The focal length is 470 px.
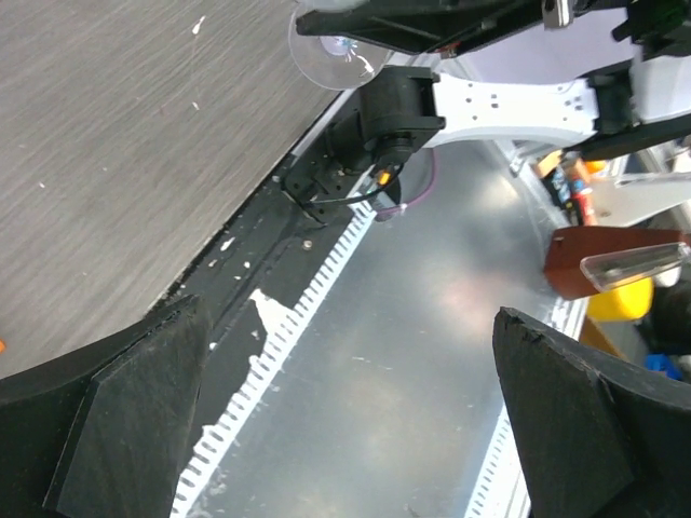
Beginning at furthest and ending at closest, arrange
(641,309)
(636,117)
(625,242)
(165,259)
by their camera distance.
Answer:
(641,309)
(625,242)
(636,117)
(165,259)

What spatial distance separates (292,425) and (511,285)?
16.67 inches

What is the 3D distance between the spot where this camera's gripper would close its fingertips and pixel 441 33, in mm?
179

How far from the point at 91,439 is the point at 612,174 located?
1.09 meters

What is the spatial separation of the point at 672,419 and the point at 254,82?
520 mm

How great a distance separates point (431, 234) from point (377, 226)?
3.77 inches

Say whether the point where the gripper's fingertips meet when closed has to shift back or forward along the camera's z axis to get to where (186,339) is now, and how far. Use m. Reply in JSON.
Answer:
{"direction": "back", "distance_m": 0.018}

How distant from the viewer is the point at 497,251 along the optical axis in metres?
0.72

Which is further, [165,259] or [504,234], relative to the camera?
[504,234]

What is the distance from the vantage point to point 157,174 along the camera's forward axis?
0.44m

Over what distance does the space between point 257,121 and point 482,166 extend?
1.254 ft

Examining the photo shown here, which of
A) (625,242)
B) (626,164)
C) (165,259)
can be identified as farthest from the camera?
(626,164)

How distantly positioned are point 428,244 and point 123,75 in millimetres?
401

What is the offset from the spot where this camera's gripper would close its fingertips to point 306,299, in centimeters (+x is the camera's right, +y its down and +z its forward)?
(-4.4, 2.5, 35.7)

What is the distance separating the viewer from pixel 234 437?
44.0 centimetres

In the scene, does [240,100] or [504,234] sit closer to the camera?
[240,100]

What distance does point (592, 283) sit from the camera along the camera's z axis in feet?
2.45

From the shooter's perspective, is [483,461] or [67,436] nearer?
[67,436]

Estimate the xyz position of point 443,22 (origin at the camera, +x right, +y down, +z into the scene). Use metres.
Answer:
(0.051, -0.123, 0.239)

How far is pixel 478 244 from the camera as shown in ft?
2.28

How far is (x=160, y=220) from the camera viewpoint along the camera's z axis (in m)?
0.43

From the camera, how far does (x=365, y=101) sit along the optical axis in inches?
17.92

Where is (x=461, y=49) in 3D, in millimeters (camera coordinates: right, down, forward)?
(66, -120, 263)

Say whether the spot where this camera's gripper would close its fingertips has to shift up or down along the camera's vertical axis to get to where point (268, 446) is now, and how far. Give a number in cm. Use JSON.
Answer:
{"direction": "down", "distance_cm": 16.4}

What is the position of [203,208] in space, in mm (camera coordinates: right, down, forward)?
(-137, -49, 458)

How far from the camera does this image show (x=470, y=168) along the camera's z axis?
711mm

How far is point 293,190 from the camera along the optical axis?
1.673 ft
